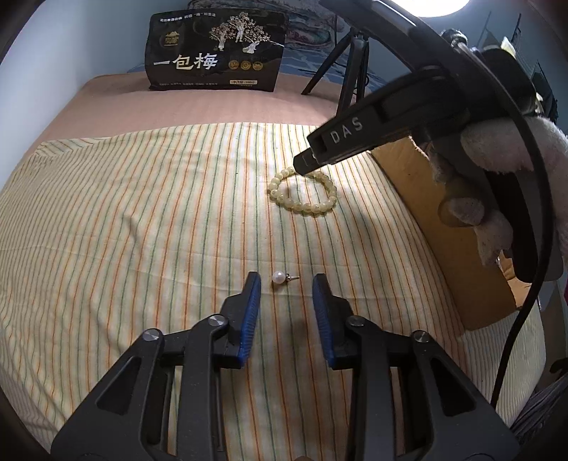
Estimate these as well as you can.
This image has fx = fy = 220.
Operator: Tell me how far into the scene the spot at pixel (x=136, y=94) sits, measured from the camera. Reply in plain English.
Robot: In camera coordinates, the spot at pixel (x=136, y=94) has a depth of 26.5 cm.
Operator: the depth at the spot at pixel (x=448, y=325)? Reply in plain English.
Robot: Judging by eye, the spot at pixel (x=448, y=325) is 13.7 cm from the camera.
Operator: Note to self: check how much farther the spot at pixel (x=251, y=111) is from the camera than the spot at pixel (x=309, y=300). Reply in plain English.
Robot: From the camera, the spot at pixel (x=251, y=111) is more distant than the spot at pixel (x=309, y=300) by 13.4 cm.
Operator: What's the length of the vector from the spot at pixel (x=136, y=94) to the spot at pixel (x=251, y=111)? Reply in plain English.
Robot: The distance of the spot at pixel (x=136, y=94) from the spot at pixel (x=251, y=111) is about 22.4 cm.
